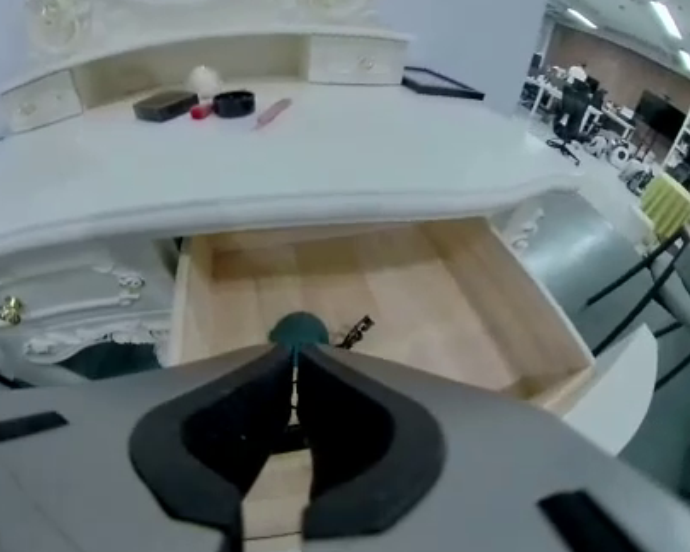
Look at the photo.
Work out which of the spot at (x=254, y=213) and the spot at (x=132, y=121) is closer to the camera. It's the spot at (x=254, y=213).
Work out which of the spot at (x=464, y=220) and the spot at (x=184, y=251) is closer to the camera. It's the spot at (x=184, y=251).
Compute the depth of the spot at (x=343, y=292) in camera coordinates. I'd say 28.8 cm.
From the spot at (x=448, y=333), how far is the spot at (x=290, y=92)? I get 37.8 cm.
Tell me if the spot at (x=448, y=333) is nearer to the camera than 20 cm. Yes or no? no
Between the spot at (x=132, y=121) and the spot at (x=184, y=251), how far is it? roughly 21.4 cm
